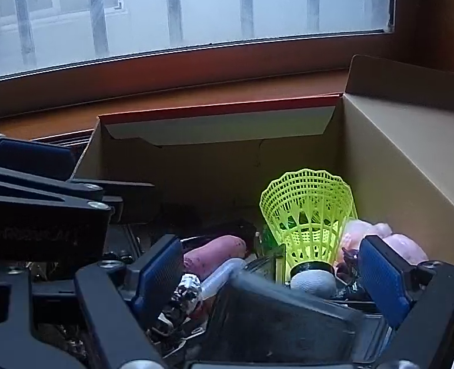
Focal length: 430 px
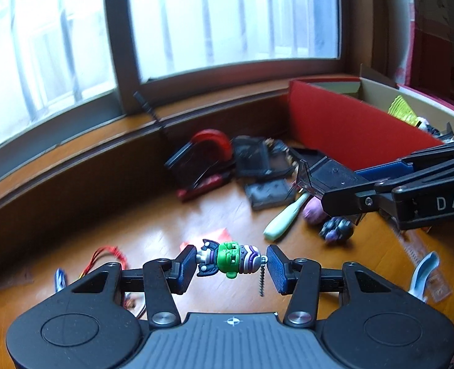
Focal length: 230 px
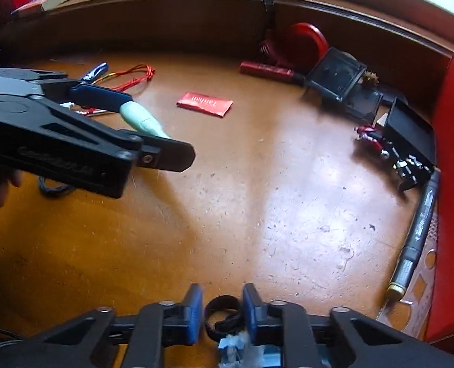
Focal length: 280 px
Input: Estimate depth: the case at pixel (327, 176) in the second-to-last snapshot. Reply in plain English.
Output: The case at pixel (327, 176) in the second-to-last snapshot is at a depth of 6.8 inches.
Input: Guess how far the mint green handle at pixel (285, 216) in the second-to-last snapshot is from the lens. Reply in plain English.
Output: The scene depth at the mint green handle at pixel (285, 216) in the second-to-last snapshot is 10.4 inches.
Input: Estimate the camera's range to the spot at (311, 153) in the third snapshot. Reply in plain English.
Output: From the look of it, the spot at (311, 153) in the third snapshot is 9.9 inches from the camera.
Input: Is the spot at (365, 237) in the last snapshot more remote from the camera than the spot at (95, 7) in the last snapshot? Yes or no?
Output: no
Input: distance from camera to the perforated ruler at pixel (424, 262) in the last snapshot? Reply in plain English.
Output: The estimated depth of the perforated ruler at pixel (424, 262) in the last snapshot from the camera is 7.0 inches.
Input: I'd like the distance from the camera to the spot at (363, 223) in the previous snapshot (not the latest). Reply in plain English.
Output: The distance from the camera to the spot at (363, 223) in the previous snapshot (not the latest) comes out to 10.0 inches.
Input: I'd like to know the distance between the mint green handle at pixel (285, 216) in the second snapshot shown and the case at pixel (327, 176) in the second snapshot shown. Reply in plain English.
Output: The straight-line distance between the mint green handle at pixel (285, 216) in the second snapshot shown and the case at pixel (327, 176) in the second snapshot shown is 4.0 inches.
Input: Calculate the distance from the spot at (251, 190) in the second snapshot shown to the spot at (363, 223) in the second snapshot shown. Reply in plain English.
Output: Going straight from the spot at (251, 190) in the second snapshot shown to the spot at (363, 223) in the second snapshot shown covers 6.2 inches.
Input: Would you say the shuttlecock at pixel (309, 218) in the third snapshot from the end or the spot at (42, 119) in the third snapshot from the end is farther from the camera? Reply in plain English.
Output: Comparing how far the shuttlecock at pixel (309, 218) in the third snapshot from the end and the spot at (42, 119) in the third snapshot from the end are from the camera, the farther is the spot at (42, 119) in the third snapshot from the end.
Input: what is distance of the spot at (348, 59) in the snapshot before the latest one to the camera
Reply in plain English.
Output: Looking through the camera, the spot at (348, 59) in the snapshot before the latest one is about 25.6 inches away.
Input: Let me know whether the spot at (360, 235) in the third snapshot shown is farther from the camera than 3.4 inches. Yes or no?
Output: yes
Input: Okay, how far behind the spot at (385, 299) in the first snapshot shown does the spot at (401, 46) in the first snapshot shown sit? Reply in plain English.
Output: Seen from the camera, the spot at (401, 46) in the first snapshot shown lies further off than the spot at (385, 299) in the first snapshot shown by about 18.8 inches.
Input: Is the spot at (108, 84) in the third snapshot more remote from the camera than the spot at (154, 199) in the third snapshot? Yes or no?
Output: yes
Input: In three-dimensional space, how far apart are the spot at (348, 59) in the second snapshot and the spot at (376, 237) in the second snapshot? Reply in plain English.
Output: Going straight from the spot at (348, 59) in the second snapshot to the spot at (376, 237) in the second snapshot covers 27.8 inches.
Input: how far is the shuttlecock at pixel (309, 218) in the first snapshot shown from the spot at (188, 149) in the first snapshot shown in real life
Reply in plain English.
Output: Between the spot at (188, 149) in the first snapshot shown and the shuttlecock at pixel (309, 218) in the first snapshot shown, the distance is 7.4 inches.
